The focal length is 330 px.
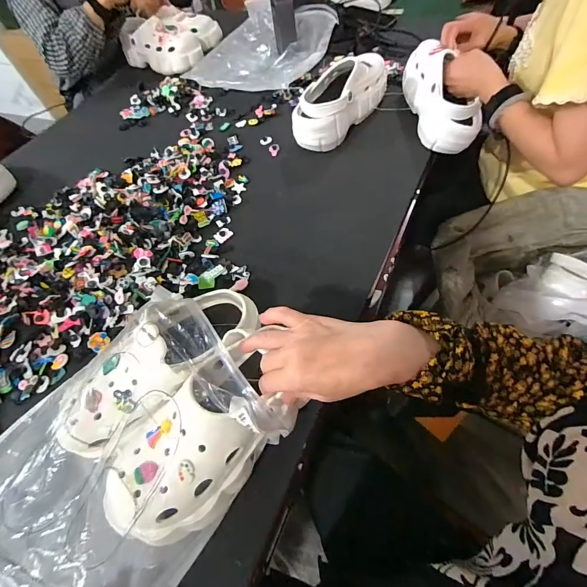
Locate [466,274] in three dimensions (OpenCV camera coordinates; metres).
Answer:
(0.339, -0.037, 0.643)

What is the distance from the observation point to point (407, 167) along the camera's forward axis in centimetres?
64.9

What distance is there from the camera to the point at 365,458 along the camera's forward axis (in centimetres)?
65.9

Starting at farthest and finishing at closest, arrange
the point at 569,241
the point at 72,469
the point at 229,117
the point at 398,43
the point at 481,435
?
the point at 398,43, the point at 229,117, the point at 569,241, the point at 481,435, the point at 72,469

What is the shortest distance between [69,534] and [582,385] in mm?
502

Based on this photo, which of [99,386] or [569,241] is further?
[569,241]

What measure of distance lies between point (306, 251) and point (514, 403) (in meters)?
0.364

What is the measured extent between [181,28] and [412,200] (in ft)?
2.957

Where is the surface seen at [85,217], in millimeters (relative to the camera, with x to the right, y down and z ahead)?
(-420, -153, 661)

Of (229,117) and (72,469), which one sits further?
(229,117)

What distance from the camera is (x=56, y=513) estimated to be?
33.4 centimetres

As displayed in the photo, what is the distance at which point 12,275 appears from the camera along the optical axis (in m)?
0.600

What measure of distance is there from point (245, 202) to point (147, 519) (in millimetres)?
506

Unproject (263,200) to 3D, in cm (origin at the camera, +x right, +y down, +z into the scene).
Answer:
(-5.6, -17.7, 62.4)

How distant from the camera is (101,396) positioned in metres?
0.377

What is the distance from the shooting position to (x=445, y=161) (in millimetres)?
905

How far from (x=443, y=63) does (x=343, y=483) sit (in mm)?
830

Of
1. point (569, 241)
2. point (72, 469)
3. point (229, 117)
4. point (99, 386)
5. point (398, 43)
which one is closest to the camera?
point (72, 469)

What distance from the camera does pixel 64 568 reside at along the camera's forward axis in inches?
12.79

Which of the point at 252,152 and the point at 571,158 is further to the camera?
the point at 252,152

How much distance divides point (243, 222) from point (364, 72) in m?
0.395

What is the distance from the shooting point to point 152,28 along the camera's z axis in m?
0.939

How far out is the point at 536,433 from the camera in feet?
0.915
